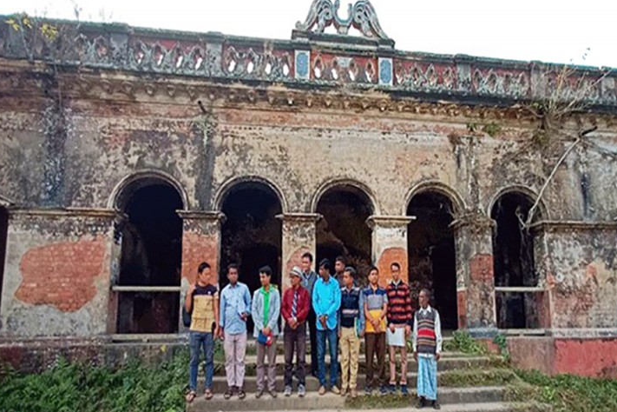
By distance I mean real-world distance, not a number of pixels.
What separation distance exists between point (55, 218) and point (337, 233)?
610 cm

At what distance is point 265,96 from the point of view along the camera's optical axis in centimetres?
968

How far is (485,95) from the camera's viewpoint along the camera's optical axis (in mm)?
10151

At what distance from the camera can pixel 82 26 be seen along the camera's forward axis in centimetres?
944

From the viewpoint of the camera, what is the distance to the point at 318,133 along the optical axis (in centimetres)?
992

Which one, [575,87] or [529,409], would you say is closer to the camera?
[529,409]

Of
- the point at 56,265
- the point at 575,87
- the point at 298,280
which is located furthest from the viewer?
the point at 575,87

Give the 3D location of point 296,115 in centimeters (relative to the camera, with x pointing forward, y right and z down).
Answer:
(989, -22, -168)

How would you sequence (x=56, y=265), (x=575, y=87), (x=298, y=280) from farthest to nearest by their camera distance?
(x=575, y=87) → (x=56, y=265) → (x=298, y=280)

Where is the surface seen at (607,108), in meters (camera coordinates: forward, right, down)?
(10.47, 5.98, -1.95)

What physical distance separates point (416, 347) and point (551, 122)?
5687 millimetres

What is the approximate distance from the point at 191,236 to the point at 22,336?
3000 mm

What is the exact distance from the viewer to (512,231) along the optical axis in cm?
1246

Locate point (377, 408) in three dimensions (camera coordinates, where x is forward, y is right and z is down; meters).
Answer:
(7.28, 0.92, 2.70)

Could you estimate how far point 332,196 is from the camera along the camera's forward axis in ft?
41.5

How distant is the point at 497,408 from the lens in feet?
24.5

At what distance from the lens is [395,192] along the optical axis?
9971 millimetres

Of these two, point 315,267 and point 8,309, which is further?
point 315,267

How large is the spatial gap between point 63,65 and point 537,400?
30.0 feet

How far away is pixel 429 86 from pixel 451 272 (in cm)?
514

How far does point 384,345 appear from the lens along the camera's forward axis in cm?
768

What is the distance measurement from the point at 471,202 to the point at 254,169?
4.15 metres
